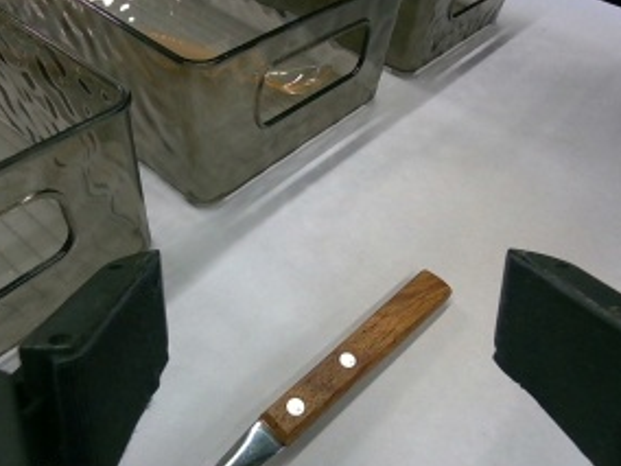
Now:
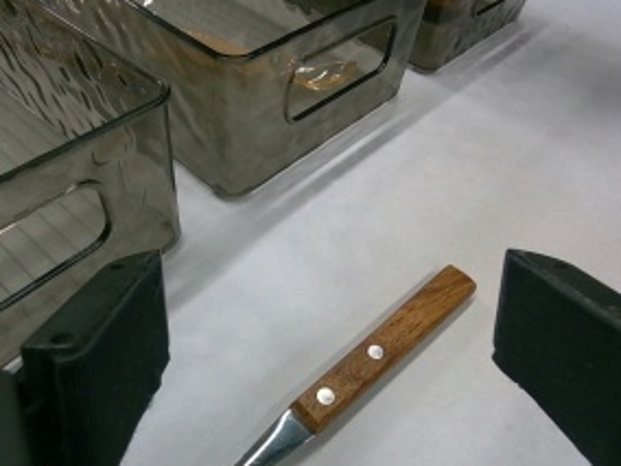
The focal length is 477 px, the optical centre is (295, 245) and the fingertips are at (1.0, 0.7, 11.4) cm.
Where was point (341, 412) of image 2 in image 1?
[312, 422]
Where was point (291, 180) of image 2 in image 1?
[265, 186]
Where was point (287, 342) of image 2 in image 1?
[258, 351]
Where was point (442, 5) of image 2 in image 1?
[417, 7]
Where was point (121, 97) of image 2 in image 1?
[84, 103]
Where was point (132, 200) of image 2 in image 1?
[99, 207]
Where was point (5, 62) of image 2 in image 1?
out of view
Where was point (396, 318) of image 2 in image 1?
[370, 324]
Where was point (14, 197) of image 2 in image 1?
out of view
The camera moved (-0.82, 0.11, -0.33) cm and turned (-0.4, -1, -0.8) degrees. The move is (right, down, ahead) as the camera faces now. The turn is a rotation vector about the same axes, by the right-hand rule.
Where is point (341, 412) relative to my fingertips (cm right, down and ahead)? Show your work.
Same point in image 1: (312, 422)
Lens distortion: small
With the camera's turn undone = (312, 422) rotated by (0.4, 1, 0.8) degrees = (318, 419)
Shift in x = 318 - 341 = -23 px
Pixels from centre = 318 - 295 = 23 px
Depth = (focal length * move right - pixels from centre * move ahead) / shift = (477 * (-0.82) - 23 * (-0.33)) / (-23) = (-391.14 - (-7.59)) / (-23) = -383.55 / (-23) = 16.7 cm
Right of the camera = (x - centre x) * depth / focal length = (341 - 295) * 16.7 / 477 = 1.6 cm
Down from the camera = (y - centre y) * depth / focal length = (412 - 245) * 16.7 / 477 = 5.8 cm
Offset = (right, down, depth) - fingertips = (1.6, 5.8, 16.7) - (1.0, 0.7, 11.4) = (0.6, 5.1, 5.3) cm
Between the fingers? no
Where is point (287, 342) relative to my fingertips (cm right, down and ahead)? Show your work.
Same point in image 1: (258, 351)
Lens distortion: small
With the camera's turn undone = (258, 351) rotated by (0.4, 1, 0.8) degrees = (265, 347)
Shift in x = 265 - 287 = -22 px
Pixels from centre = 265 - 295 = -30 px
Depth = (focal length * move right - pixels from centre * move ahead) / shift = (477 * (-0.82) - (-30) * (-0.33)) / (-22) = (-391.14 - 9.9) / (-22) = -401.04 / (-22) = 18.2 cm
Right of the camera = (x - centre x) * depth / focal length = (287 - 295) * 18.2 / 477 = -0.3 cm
Down from the camera = (y - centre y) * depth / focal length = (342 - 245) * 18.2 / 477 = 3.7 cm
Offset = (right, down, depth) - fingertips = (-0.3, 3.7, 18.2) - (1.0, 0.7, 11.4) = (-1.3, 3.0, 6.8) cm
Between the fingers? no
